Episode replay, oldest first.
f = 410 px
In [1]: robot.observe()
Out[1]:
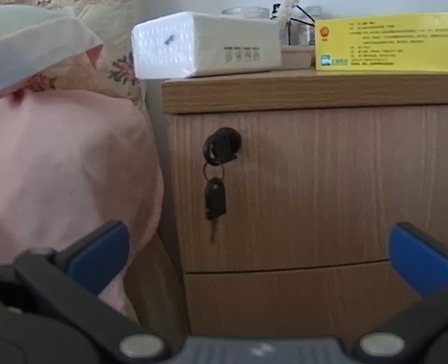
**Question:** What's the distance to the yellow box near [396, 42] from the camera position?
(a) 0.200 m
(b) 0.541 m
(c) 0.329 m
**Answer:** (c) 0.329 m

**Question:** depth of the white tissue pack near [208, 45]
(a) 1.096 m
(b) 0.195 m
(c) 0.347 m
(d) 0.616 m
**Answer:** (c) 0.347 m

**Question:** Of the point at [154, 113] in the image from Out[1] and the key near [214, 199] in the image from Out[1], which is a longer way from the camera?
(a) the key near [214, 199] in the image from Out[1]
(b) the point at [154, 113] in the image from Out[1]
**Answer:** (b) the point at [154, 113] in the image from Out[1]

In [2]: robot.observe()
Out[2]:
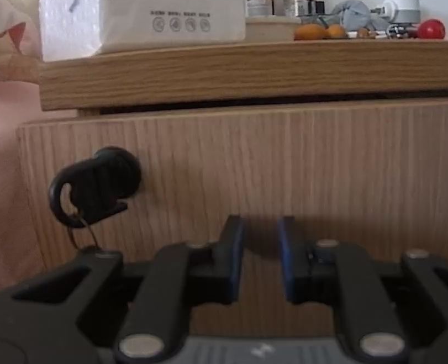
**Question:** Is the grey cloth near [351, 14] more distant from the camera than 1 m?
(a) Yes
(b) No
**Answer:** (b) No

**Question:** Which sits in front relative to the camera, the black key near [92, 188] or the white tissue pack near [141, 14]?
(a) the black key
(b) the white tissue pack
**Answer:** (a) the black key

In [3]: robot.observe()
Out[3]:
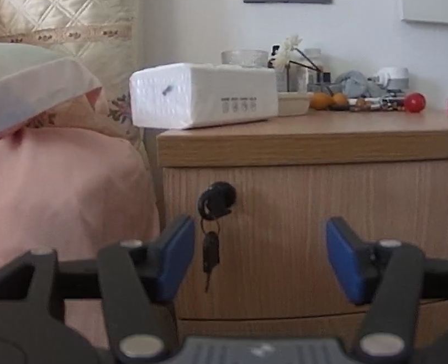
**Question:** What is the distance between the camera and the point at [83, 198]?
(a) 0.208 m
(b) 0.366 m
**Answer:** (b) 0.366 m

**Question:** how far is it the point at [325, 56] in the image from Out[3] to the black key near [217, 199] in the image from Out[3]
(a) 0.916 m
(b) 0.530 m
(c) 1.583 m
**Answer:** (b) 0.530 m

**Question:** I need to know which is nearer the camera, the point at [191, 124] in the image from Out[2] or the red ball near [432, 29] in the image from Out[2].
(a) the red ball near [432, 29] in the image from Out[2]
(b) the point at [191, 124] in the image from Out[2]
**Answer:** (b) the point at [191, 124] in the image from Out[2]

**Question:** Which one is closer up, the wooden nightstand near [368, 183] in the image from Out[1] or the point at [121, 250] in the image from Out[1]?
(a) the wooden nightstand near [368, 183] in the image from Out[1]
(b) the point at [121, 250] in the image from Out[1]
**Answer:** (b) the point at [121, 250] in the image from Out[1]

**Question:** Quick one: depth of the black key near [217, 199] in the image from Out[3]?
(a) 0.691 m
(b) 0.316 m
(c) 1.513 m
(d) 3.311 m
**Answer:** (b) 0.316 m

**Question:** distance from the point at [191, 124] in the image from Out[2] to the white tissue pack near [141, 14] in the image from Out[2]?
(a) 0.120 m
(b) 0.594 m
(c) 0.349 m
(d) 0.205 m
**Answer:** (a) 0.120 m

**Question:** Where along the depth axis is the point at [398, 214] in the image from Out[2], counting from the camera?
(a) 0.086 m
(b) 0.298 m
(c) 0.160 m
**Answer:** (c) 0.160 m

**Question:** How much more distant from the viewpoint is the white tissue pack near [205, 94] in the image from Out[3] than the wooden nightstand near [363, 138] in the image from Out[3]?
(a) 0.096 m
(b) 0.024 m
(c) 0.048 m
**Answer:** (c) 0.048 m

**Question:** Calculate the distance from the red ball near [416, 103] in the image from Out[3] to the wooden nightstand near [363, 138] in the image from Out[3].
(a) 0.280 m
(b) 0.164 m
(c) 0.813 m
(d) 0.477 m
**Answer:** (a) 0.280 m

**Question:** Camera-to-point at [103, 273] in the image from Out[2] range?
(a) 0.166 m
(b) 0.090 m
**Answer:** (b) 0.090 m

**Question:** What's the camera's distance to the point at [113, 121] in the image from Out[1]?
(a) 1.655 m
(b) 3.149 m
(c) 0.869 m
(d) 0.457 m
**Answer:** (d) 0.457 m

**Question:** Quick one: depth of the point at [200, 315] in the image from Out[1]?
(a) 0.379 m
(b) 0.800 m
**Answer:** (a) 0.379 m

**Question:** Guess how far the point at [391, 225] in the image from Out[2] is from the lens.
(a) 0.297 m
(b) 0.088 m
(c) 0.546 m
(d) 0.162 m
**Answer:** (d) 0.162 m

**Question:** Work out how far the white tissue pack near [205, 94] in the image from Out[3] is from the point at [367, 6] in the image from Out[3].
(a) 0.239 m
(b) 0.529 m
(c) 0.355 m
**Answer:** (b) 0.529 m

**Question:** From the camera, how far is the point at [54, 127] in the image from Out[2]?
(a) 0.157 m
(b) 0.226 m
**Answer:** (a) 0.157 m

